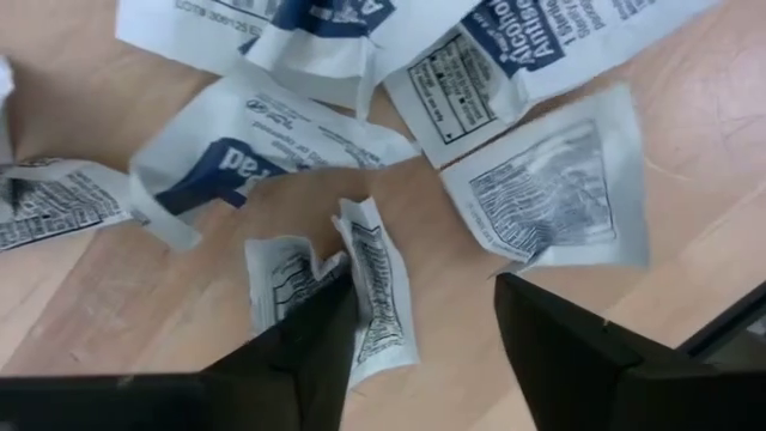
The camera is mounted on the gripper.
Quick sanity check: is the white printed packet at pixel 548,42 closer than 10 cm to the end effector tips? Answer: Yes.
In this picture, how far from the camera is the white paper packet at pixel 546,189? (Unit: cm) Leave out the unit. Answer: 9.8
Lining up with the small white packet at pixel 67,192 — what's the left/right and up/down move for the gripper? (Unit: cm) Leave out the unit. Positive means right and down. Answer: (-7.6, -3.3)
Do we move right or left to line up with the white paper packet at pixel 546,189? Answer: right
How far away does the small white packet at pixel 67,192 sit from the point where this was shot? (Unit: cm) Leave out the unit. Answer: 8.0
